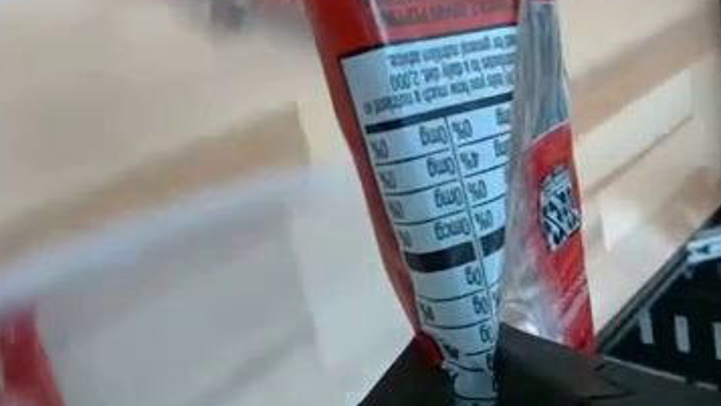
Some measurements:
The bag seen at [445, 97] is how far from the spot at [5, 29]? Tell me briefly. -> I'd say 180 mm.
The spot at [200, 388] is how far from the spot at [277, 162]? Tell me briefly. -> I'd say 99 mm.
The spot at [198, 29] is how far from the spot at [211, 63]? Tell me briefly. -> I'd say 13 mm.
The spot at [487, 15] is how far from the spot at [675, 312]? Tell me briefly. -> I'd say 751 mm.
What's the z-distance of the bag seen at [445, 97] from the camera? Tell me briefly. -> Around 87 mm.
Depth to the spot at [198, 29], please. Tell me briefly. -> Maybe 256 mm.
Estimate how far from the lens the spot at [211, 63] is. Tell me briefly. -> Estimated at 260 mm.
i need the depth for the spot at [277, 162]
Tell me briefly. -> The depth is 284 mm.
